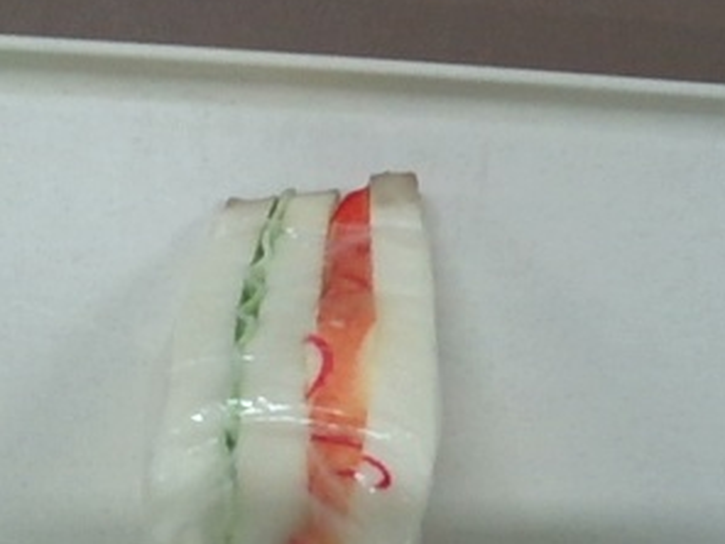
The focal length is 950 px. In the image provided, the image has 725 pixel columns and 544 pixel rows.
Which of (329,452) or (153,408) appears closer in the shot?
(329,452)

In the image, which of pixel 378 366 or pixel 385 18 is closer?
pixel 378 366

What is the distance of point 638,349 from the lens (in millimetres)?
227

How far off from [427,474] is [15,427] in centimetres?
11.0

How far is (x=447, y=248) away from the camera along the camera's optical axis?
0.226m

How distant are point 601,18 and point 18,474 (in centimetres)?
17.7

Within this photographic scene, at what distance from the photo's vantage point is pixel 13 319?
0.710ft

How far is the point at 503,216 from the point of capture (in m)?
0.228

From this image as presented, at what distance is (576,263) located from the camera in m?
0.228

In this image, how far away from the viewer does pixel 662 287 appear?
230mm

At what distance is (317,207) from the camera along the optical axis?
0.618ft

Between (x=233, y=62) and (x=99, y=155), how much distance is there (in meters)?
0.038

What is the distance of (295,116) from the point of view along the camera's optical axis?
0.227 m

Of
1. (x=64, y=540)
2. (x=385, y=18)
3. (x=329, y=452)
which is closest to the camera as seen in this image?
(x=329, y=452)

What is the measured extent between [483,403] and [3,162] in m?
0.125

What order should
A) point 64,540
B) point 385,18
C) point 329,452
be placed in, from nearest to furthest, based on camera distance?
point 329,452
point 64,540
point 385,18

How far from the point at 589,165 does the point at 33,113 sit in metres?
0.132

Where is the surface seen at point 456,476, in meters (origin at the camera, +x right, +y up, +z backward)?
(0.022, -0.048, -0.220)

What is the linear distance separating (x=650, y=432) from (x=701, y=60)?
3.66 inches

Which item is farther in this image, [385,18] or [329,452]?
[385,18]

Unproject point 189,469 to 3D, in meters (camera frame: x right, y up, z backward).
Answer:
(-0.026, -0.030, -0.143)

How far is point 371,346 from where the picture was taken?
15.8cm

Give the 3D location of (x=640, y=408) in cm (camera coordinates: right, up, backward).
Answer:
(6.6, -3.3, -22.6)
